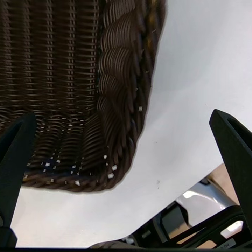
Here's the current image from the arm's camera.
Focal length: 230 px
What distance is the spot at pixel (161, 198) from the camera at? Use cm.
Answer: 32.1 centimeters
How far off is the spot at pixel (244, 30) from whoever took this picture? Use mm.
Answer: 266 millimeters
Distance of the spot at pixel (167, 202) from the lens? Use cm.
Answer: 32.3 centimeters
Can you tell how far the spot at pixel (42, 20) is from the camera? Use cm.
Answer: 21.4 centimeters
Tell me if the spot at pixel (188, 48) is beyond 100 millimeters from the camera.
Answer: yes
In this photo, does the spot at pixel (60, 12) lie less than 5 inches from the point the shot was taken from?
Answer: no
